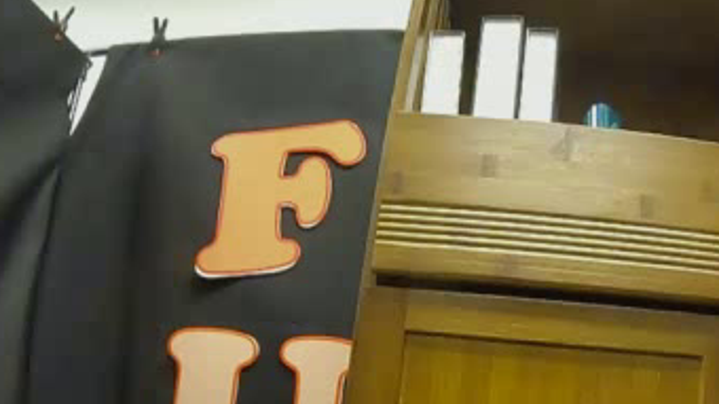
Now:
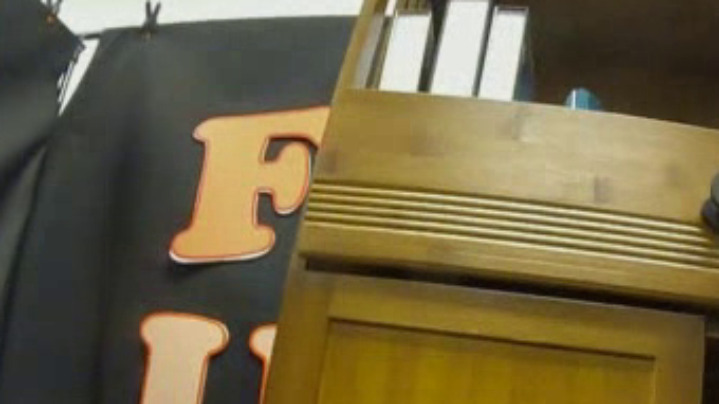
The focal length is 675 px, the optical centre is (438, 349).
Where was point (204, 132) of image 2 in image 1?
[221, 147]
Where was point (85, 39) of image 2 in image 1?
[93, 55]
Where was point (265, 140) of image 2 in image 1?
[283, 155]
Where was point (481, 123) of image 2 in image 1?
[530, 145]
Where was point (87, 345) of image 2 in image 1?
[112, 362]
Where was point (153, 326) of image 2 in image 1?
[181, 341]
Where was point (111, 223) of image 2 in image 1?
[130, 239]
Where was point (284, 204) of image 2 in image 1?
[307, 217]
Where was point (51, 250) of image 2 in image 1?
[73, 267]
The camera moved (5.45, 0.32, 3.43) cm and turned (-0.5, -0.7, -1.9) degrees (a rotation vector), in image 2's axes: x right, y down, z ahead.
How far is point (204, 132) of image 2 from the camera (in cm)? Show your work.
In image 1: (221, 147)
Lens distortion: too large to triangulate
Depth by eye ≈ 109.8 cm
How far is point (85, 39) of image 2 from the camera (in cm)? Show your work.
In image 1: (93, 55)
Lens distortion: too large to triangulate
Depth by eye ≈ 121.1 cm
